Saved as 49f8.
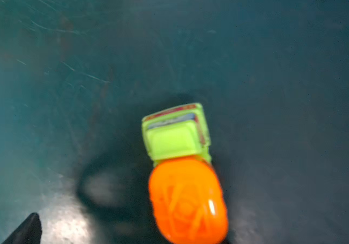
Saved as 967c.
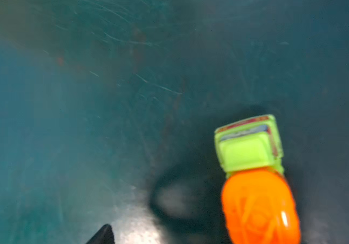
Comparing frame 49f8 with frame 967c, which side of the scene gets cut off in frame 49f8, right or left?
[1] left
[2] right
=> [1]
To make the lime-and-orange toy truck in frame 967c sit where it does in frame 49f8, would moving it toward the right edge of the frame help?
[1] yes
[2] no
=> [2]
